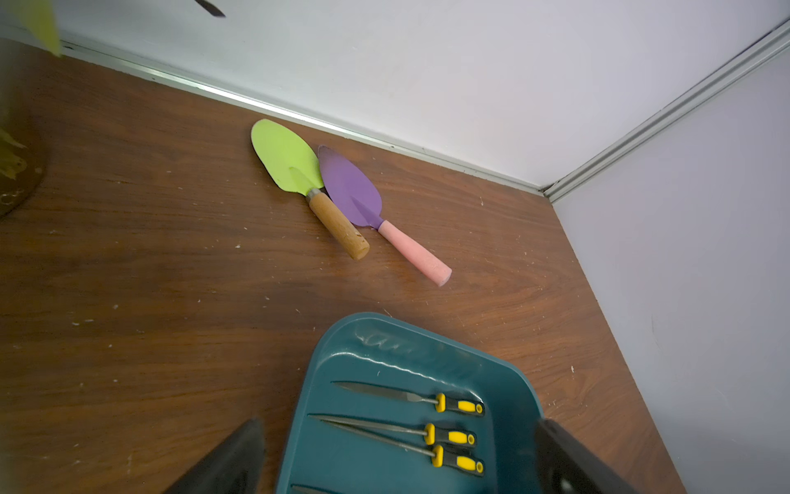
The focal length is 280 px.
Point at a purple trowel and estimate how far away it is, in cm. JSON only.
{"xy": [352, 191], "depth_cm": 34.8}
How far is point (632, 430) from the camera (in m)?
0.498
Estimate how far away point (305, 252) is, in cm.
29.0
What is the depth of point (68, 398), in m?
0.169
